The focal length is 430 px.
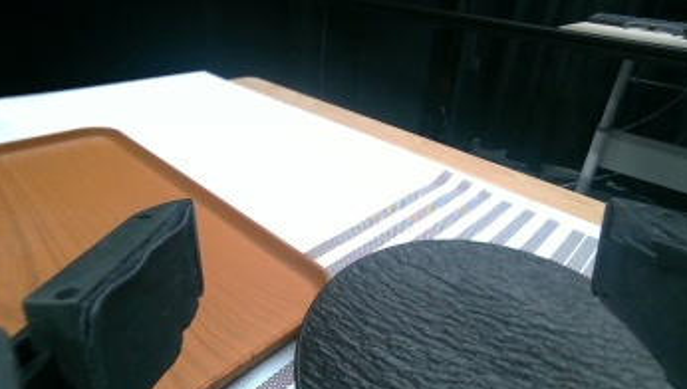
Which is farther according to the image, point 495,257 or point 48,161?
point 48,161

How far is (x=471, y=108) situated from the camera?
2042mm

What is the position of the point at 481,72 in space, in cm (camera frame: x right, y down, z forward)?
(66.2, -58.6, 203.7)

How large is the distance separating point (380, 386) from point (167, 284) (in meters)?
0.166

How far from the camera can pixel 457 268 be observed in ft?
0.967

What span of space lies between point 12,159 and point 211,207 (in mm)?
222

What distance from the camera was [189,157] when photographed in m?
0.458

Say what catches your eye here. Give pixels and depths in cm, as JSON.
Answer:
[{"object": "plate", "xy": [473, 346], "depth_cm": 24.4}]

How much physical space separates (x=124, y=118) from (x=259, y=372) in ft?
1.398

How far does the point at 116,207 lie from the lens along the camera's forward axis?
0.363 m

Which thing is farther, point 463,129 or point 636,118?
point 463,129

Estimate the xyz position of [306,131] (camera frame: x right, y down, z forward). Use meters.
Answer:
(-0.046, -0.079, 0.547)

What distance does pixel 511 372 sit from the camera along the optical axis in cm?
23.1

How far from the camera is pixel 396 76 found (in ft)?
6.064

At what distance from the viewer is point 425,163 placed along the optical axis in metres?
0.486

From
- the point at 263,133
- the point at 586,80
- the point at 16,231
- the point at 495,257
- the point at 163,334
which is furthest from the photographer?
the point at 586,80

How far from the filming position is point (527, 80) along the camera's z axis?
1.979 meters

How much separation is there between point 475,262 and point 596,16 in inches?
53.17
